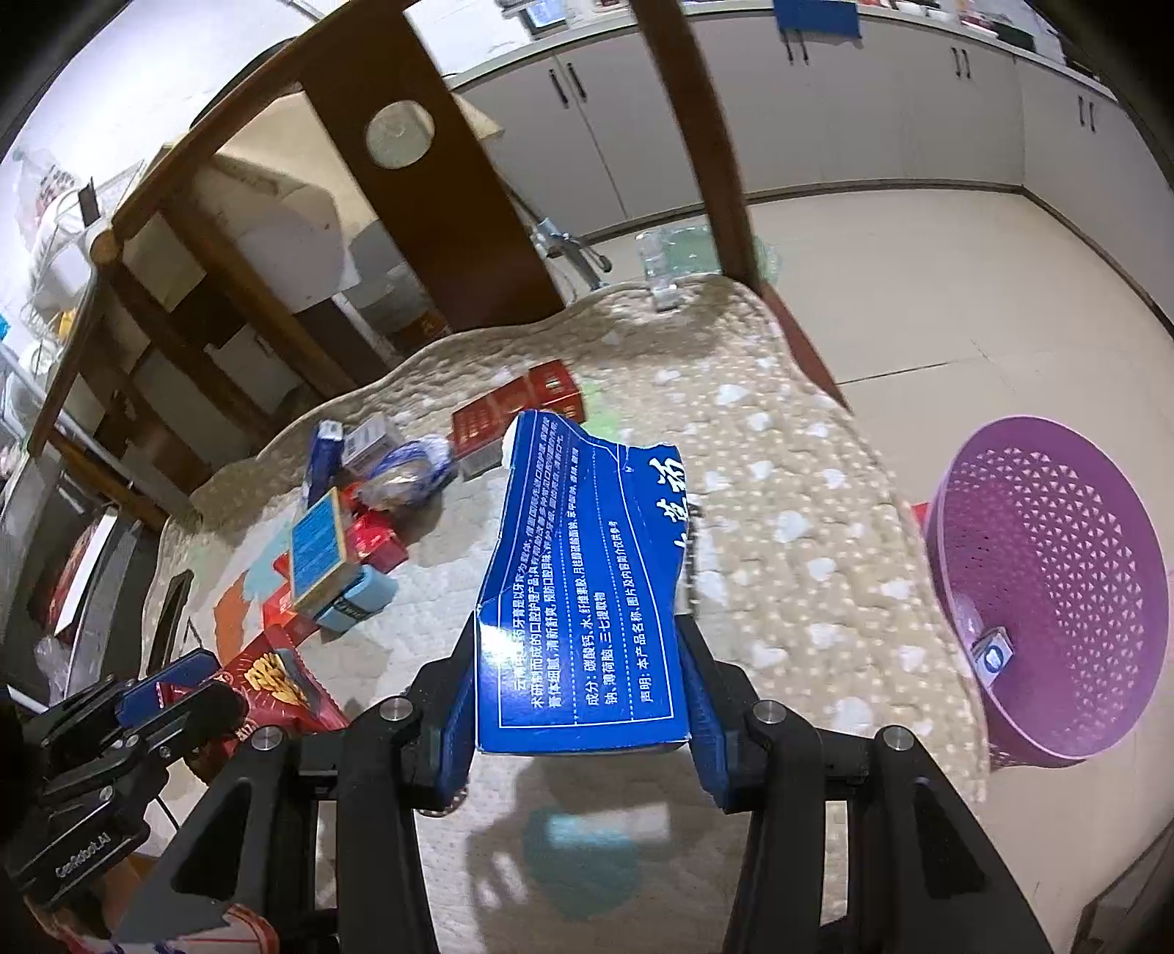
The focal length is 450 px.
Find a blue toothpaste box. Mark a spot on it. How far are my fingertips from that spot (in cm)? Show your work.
Where the fingertips would meet: at (582, 631), depth ≈ 12.9 cm
Blue toothpaste box: at (588, 588), depth ≈ 11.1 cm
Forward = object depth - fingertip depth = 11.1 - 12.9 = -1.8 cm
Right of the fingertips ≈ 0.1 cm
Down from the fingertips ≈ -1.6 cm
Total distance = sqrt(forward^2 + right^2 + down^2) = sqrt((-1.8)^2 + 0.1^2 + (-1.6)^2) = 2.4 cm
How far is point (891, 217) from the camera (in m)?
0.96
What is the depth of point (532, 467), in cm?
13.7
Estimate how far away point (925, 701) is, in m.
0.13
